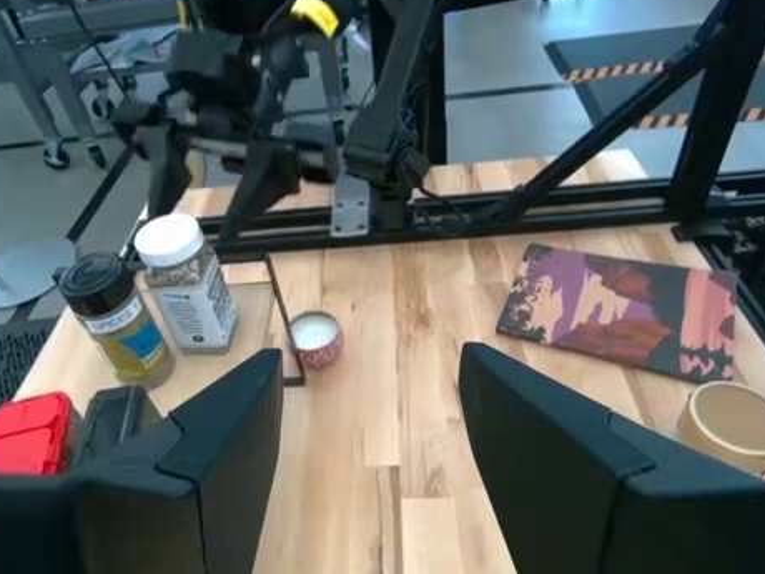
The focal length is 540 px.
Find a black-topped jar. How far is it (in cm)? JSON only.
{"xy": [98, 290], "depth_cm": 34.4}
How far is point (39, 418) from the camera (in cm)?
30.2
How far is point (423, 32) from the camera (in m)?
0.60
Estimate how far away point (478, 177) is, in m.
0.82
